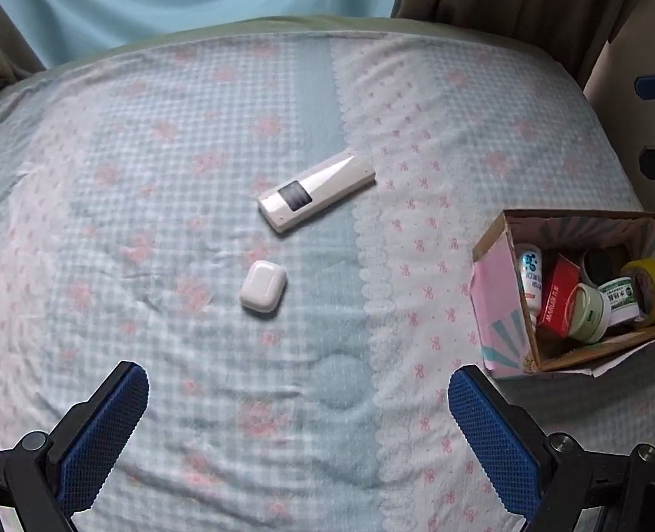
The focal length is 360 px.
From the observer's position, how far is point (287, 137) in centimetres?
49.7

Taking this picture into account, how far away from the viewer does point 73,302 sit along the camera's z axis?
0.386m

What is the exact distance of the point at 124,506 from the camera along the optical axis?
0.951ft

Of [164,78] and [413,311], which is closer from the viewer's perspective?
[413,311]

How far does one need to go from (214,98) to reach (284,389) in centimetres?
46.1

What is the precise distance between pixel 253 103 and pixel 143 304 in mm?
350

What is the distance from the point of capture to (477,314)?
40.3 cm

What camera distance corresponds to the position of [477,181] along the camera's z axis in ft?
1.571

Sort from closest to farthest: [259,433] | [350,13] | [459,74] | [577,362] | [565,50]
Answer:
1. [577,362]
2. [259,433]
3. [459,74]
4. [565,50]
5. [350,13]

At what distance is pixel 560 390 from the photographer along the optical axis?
0.365 meters

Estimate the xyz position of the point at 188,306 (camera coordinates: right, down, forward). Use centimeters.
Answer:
(-16.3, 4.8, 39.7)

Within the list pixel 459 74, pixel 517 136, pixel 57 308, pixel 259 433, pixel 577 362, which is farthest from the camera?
pixel 459 74

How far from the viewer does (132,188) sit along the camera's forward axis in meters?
0.455

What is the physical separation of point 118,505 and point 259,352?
258 mm

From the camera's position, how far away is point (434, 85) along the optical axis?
55.9cm

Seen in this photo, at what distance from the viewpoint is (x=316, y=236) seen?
0.440 metres

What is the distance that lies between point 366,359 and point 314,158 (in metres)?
0.278

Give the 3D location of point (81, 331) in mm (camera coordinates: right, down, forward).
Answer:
(-310, 84, 372)

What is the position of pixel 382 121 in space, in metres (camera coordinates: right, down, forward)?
(0.087, -0.222, 0.517)

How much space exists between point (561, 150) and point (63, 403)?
0.854 metres

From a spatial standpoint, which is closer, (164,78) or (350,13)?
(164,78)

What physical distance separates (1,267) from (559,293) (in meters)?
0.802

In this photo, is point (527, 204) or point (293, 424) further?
point (527, 204)
